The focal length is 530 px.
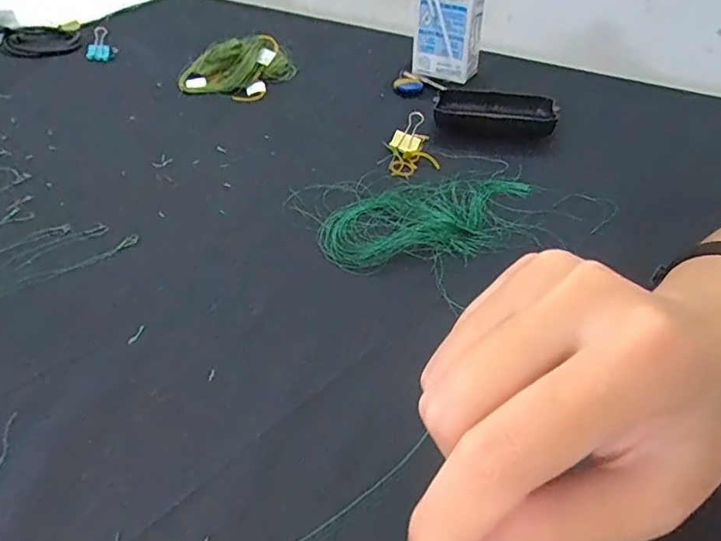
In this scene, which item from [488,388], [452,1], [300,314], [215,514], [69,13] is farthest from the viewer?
[69,13]

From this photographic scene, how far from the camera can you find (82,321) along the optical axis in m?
0.33

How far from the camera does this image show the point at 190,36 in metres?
0.65

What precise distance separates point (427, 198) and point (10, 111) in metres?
0.41

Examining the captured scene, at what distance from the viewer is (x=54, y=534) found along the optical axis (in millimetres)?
239

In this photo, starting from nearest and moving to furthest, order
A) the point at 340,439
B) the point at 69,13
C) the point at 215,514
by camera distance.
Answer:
the point at 215,514 → the point at 340,439 → the point at 69,13

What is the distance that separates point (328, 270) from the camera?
36.1cm

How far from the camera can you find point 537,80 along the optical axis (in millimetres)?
566

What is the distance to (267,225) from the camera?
0.40m

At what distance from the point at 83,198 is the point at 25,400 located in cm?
18.7

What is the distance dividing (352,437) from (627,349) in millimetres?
185

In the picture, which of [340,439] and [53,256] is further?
[53,256]

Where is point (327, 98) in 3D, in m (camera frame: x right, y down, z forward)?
(-0.032, -0.176, 0.546)

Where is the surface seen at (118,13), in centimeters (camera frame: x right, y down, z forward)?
(-31.4, -33.7, 72.8)

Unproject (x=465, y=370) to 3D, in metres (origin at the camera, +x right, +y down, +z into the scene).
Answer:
(0.026, 0.024, 0.126)

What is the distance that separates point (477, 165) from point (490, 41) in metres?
0.94

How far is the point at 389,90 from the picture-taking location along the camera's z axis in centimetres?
53.7

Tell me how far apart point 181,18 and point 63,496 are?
626 millimetres

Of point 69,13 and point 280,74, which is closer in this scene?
point 280,74

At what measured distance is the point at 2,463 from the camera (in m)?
0.26

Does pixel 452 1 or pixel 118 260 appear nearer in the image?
pixel 118 260

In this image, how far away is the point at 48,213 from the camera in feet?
1.35

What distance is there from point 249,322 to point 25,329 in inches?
5.06
